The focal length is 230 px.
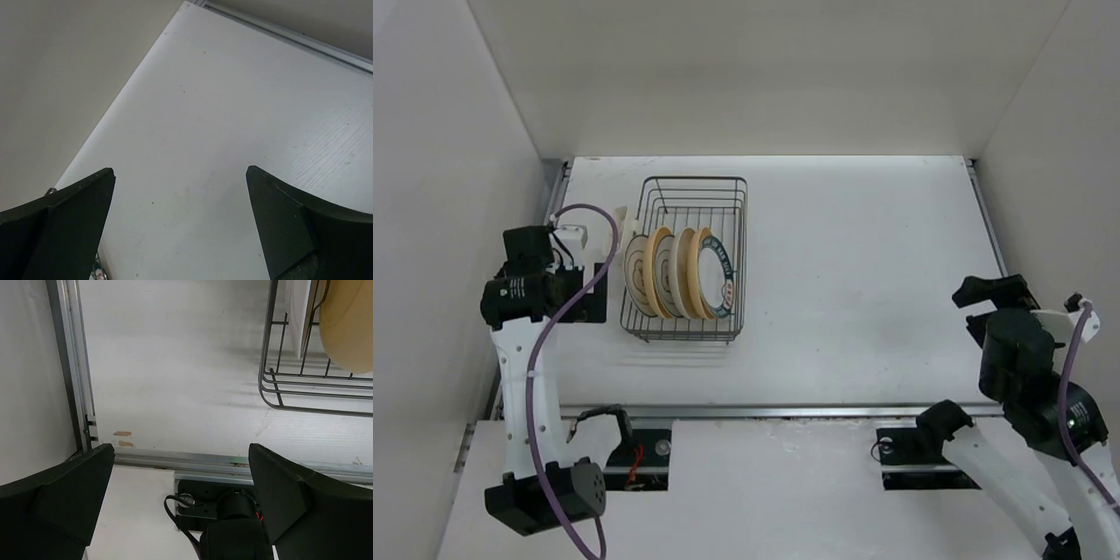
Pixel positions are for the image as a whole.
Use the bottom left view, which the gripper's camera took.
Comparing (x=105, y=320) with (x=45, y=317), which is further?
(x=45, y=317)

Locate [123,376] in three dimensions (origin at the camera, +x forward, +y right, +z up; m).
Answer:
(0.345, -0.097, 0.070)

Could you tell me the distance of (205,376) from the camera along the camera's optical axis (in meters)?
0.326

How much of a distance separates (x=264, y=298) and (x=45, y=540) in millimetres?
316

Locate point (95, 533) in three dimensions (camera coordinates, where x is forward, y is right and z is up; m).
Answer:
(0.467, -0.192, -0.229)

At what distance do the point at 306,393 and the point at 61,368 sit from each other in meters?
0.400

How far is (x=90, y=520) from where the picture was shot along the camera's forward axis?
118mm

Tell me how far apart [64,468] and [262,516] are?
0.359m

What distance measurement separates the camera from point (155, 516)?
16.80 inches

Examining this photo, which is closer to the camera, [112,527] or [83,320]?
[83,320]

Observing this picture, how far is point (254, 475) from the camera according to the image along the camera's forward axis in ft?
0.451

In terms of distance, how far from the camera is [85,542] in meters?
0.112

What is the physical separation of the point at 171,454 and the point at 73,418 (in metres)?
0.204

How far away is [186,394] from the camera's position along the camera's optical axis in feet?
1.115

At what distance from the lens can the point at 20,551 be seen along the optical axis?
72mm

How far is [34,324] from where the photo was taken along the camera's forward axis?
0.352m

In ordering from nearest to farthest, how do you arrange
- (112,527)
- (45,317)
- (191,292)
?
(191,292), (45,317), (112,527)
